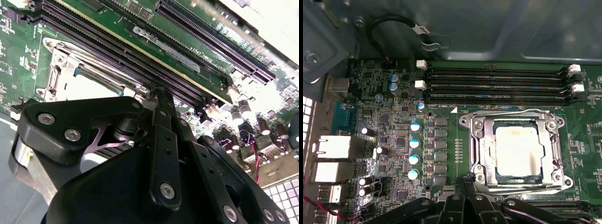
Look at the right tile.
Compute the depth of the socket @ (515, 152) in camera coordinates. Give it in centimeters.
16.5
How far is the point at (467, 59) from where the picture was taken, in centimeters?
19.4
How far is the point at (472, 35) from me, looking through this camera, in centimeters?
15.9
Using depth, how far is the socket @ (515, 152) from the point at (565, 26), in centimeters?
11.1
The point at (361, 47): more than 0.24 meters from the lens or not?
No.
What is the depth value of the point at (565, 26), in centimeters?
14.6
